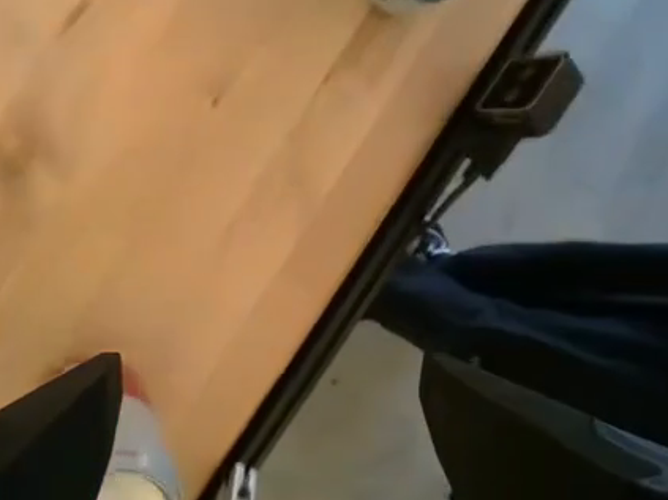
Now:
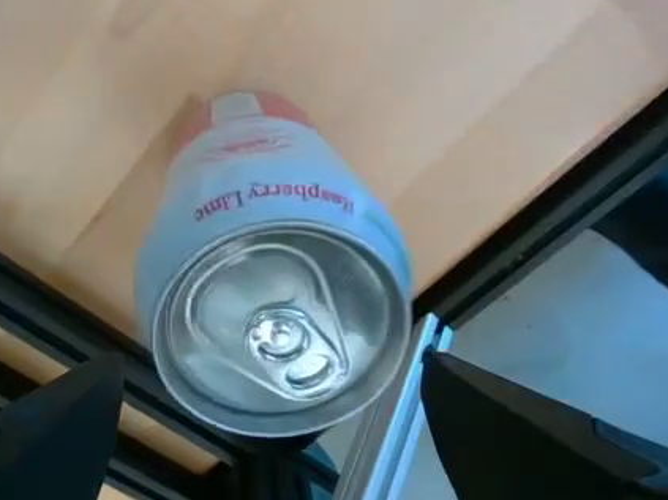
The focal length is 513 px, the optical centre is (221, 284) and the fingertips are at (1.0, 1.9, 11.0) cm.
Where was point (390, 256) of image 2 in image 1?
[172, 489]
